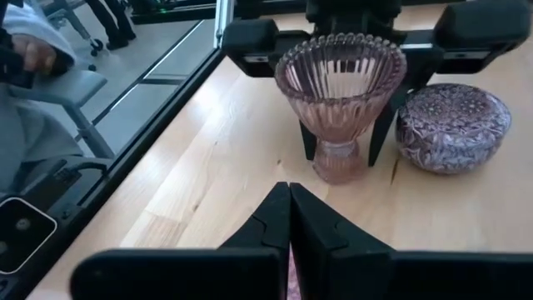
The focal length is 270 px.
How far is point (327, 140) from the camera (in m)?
0.165
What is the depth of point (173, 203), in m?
0.222
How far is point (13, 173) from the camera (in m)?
0.491
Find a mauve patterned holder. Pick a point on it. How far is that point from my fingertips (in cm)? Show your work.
Where the fingertips would meet: at (291, 194), depth ≈ 10.9 cm
Mauve patterned holder: at (451, 126), depth ≈ 16.6 cm
Forward = object depth − fingertip depth = 16.6 − 10.9 = 5.7 cm
Right of the fingertips ≈ 10.6 cm
Down from the fingertips ≈ -3.2 cm
Total distance = √(forward² + right² + down²) = √(5.7² + 10.6² + (-3.2)²) = 12.5 cm
